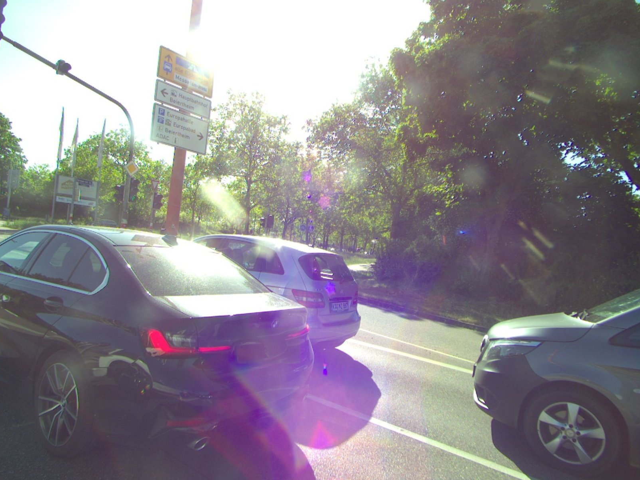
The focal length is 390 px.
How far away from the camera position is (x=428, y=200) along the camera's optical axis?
15793 millimetres

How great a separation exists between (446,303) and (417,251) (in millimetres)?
3208

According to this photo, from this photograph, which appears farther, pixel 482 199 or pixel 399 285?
pixel 399 285

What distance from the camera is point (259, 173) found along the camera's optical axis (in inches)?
1512

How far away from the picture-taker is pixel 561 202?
15.1m

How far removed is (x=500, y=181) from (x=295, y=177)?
2522 centimetres

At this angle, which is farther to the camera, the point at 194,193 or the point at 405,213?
the point at 194,193

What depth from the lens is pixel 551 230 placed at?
1604cm

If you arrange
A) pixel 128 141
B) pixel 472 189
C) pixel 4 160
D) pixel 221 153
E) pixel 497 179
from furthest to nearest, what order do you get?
pixel 4 160
pixel 128 141
pixel 221 153
pixel 472 189
pixel 497 179

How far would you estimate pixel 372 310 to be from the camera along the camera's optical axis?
11.9m

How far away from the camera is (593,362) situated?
3277 mm

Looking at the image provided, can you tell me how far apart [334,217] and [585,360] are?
2722 centimetres

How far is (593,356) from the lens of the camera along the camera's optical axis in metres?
3.27

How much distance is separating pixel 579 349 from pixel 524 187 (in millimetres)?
9292

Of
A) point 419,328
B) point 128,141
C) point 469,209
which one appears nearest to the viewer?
point 419,328

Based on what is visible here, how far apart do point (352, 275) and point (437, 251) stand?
1031 centimetres

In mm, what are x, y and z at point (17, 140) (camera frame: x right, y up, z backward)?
(-43711, 13807, -56545)

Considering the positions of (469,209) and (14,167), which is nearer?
(469,209)

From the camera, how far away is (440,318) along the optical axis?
1152 centimetres

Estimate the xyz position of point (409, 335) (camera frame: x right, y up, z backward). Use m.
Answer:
(1.94, -2.01, -8.58)

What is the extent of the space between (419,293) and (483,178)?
5.01m

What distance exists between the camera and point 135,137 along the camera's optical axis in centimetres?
4016

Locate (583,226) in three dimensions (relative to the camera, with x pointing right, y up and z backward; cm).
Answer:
(986, 48, -1503)
